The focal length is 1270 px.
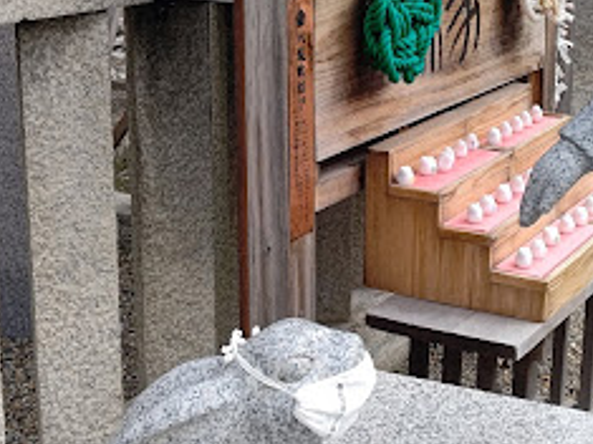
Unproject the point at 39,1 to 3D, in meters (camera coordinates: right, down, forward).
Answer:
(-0.48, -0.42, 2.42)

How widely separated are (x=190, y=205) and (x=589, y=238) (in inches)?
38.1

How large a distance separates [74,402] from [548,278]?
1.06 metres

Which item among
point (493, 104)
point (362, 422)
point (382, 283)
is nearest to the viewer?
point (362, 422)

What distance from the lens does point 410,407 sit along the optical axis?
2.55 metres

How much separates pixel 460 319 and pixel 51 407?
90 cm

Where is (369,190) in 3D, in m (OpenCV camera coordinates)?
(0.17, -0.07, 2.92)

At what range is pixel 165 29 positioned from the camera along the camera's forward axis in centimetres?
287

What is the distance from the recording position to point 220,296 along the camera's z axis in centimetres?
324

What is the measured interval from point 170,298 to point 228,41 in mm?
630

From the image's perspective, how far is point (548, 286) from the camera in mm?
2758

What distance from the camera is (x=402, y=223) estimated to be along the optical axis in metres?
2.88

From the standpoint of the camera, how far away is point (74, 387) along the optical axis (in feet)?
8.96

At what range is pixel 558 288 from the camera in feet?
9.33

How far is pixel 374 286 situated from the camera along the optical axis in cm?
295

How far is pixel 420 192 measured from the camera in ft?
9.26

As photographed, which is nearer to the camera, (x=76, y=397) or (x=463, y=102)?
(x=76, y=397)

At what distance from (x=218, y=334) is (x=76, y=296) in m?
0.62

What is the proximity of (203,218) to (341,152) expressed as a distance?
39 centimetres

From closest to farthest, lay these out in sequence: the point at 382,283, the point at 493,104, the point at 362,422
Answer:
the point at 362,422, the point at 382,283, the point at 493,104

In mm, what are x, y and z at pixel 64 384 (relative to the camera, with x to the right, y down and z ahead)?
(-485, 341, 2711)

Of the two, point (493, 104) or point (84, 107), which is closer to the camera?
point (84, 107)

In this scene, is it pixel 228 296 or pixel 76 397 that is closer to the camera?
pixel 76 397
